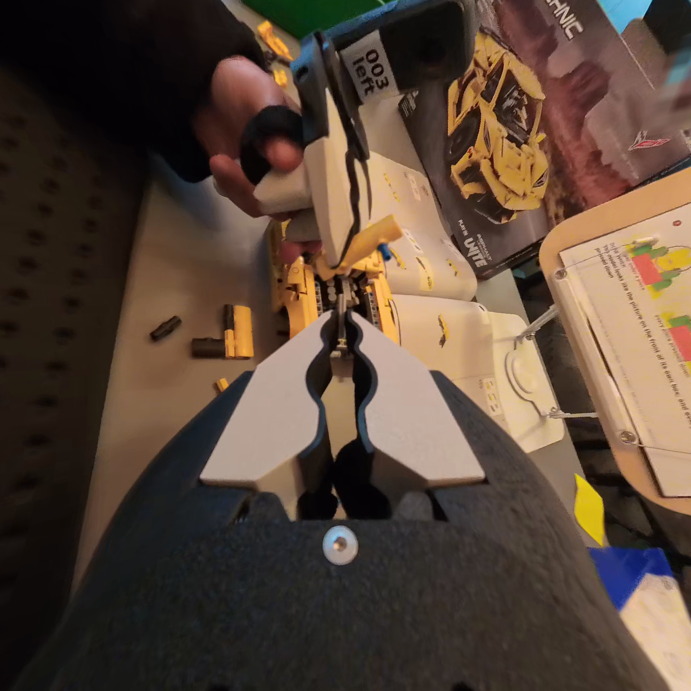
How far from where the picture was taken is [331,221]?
0.486 feet

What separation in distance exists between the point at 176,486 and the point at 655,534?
275.9 cm

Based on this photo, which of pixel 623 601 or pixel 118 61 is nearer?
pixel 118 61

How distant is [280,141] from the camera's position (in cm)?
15.9

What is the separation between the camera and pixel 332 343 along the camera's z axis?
12.4 centimetres

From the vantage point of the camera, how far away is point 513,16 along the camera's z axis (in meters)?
0.408

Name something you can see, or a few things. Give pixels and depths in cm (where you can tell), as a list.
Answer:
- open instruction booklet [430,243]: 44.4 cm
- black-and-yellow assembly [235,333]: 25.4 cm
- black pin [165,328]: 22.4 cm
- printed sheet [617,317]: 32.4 cm
- small yellow connector [221,384]
- thin grey axle [341,307]

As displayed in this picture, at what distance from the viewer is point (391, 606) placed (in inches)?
1.69

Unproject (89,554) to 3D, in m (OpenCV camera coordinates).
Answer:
(-0.151, 0.124, 0.171)

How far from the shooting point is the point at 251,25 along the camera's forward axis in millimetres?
414

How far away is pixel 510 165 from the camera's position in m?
0.434

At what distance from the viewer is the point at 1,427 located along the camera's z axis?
154 millimetres

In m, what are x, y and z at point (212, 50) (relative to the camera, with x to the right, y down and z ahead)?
(-0.090, -0.200, 0.196)

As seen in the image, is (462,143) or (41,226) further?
(462,143)

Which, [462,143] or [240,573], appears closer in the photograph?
[240,573]

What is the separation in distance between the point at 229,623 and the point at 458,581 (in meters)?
0.035

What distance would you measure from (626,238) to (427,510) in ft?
1.447

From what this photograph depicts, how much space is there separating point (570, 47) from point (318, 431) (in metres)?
0.574
